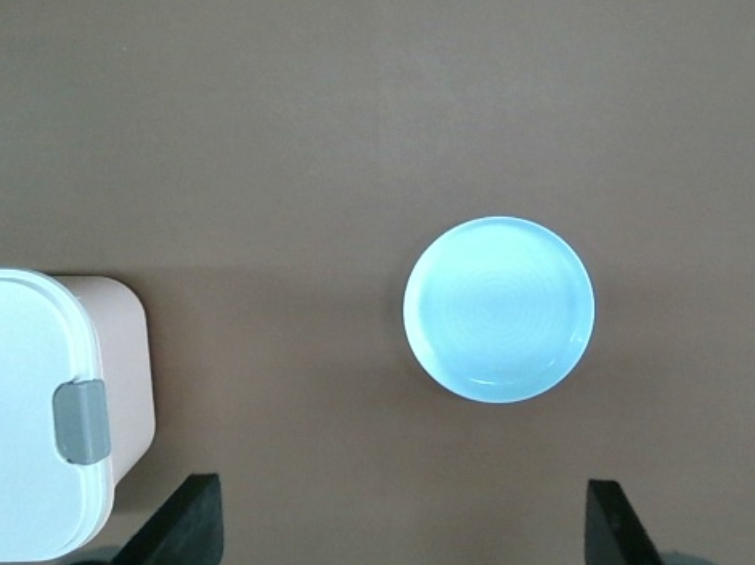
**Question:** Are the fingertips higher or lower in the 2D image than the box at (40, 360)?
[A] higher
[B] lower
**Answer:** B

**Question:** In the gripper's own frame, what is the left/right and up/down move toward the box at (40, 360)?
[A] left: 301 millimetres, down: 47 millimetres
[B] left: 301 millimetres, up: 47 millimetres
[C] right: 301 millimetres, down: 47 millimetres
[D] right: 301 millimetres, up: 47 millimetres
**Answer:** A

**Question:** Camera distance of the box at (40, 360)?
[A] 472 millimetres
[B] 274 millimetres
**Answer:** A

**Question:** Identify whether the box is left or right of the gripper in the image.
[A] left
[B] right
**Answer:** A

